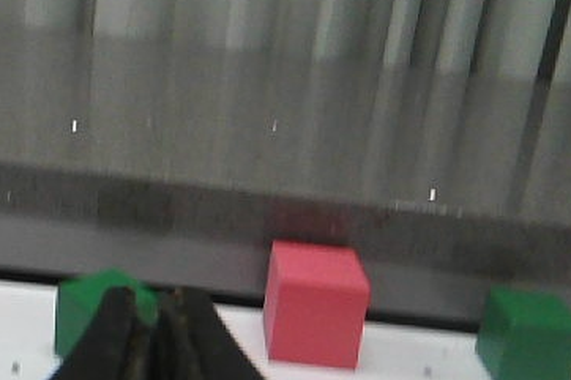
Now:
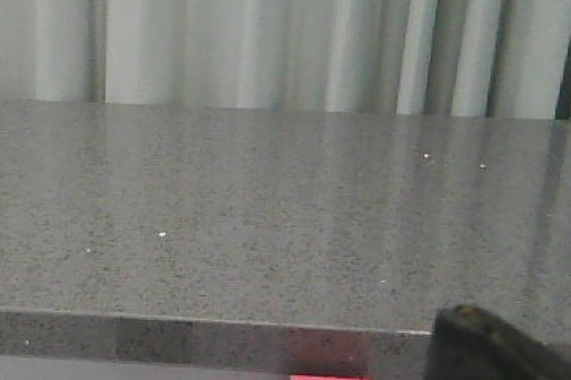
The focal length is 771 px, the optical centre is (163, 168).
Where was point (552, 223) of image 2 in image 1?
[535, 146]
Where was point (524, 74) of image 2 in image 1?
[510, 34]
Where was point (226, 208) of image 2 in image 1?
[213, 112]
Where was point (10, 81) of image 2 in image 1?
out of view
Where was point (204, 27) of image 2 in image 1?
out of view
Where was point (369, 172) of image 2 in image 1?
[356, 100]
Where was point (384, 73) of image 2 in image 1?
[373, 24]
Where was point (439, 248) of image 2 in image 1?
[424, 154]
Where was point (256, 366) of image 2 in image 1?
[238, 235]
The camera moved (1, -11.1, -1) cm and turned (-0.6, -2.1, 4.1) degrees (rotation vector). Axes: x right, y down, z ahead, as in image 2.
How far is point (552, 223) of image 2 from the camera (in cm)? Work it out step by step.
In image 1: (535, 146)
Lens distortion: small
Corrected for the turn = (535, 146) rotated by (0.6, 2.1, -4.1) degrees = (568, 109)
Disparity in y = 109 - 223 = -114 px
Pixels from centre = 109 - 168 = -59 px
Depth = (focal length * move down - pixels from centre * move ahead) / disparity = (771 * (-11.1) - (-59) * (-1)) / (-114) = (-8558.1 - 59) / (-114) = -8617.1 / (-114) = 75.6 cm
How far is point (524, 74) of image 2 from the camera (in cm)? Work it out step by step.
In image 1: (510, 34)
Lens distortion: small
Corrected for the turn = (510, 34) rotated by (0.6, 2.1, -4.1) degrees = (534, -3)
Disparity in y = -3 - 74 = -77 px
Pixels from centre = -3 - 168 = -171 px
Depth = (focal length * move down - pixels from centre * move ahead) / disparity = (771 * (-11.1) - (-171) * (-1)) / (-77) = (-8558.1 - 171) / (-77) = -8729.1 / (-77) = 113.4 cm
